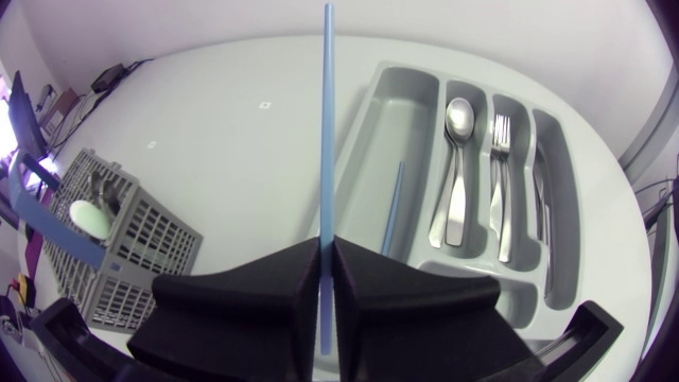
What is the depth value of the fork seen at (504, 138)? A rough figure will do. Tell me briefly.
26 centimetres.
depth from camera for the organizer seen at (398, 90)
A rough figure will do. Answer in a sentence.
I'd estimate 31 centimetres.
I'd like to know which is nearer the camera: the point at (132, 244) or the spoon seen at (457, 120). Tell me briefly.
Going with the point at (132, 244).
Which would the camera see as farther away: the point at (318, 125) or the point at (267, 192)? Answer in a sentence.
The point at (318, 125) is deeper.
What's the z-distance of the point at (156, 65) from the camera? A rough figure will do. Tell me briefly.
Close to 60 centimetres.
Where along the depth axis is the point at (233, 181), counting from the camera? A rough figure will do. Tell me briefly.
29 centimetres or so.
